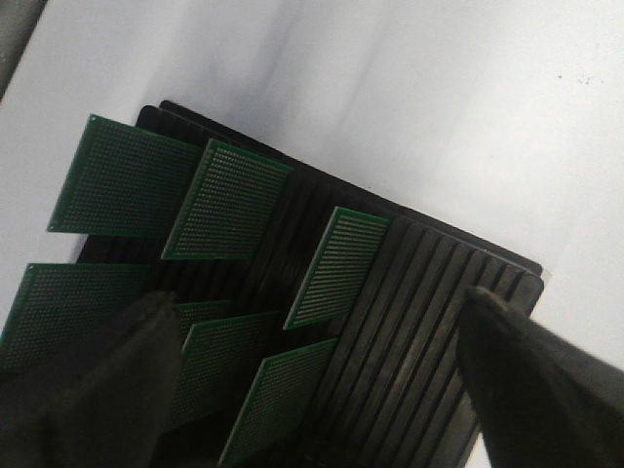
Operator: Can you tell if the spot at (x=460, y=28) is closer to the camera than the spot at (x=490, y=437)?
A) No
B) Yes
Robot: A) No
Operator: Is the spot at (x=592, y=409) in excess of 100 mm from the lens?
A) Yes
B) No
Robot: B) No
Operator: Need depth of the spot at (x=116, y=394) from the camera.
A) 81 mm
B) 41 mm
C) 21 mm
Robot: A) 81 mm
